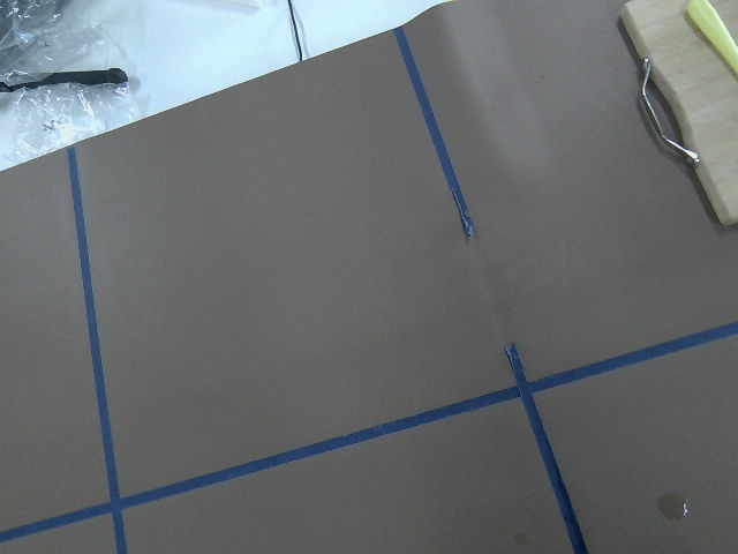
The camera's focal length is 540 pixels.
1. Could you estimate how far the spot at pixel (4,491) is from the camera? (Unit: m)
0.539
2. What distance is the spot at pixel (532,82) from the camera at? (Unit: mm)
540
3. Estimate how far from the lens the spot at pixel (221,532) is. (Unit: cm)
49.3
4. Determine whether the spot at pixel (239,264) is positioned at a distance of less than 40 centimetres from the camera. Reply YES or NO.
NO
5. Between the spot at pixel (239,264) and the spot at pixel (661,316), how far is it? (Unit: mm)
401
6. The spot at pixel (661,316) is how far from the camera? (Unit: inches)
18.5
